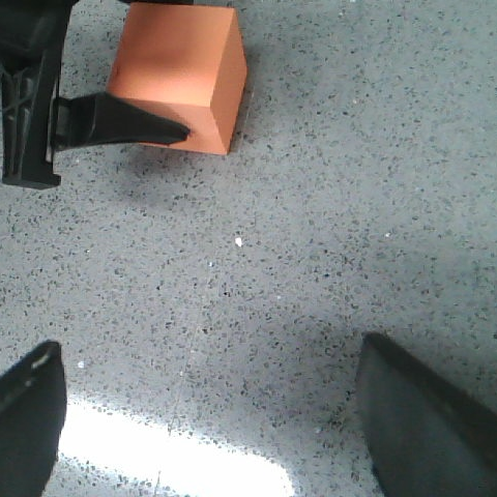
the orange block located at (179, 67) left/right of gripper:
left
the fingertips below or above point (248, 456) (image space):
above
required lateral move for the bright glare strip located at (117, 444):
left
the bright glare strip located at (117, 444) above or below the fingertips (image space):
below
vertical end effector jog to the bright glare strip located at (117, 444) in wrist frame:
down 5.3 in
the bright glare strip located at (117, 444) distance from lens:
11.1 in
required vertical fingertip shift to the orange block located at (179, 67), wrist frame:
up 2.3 in
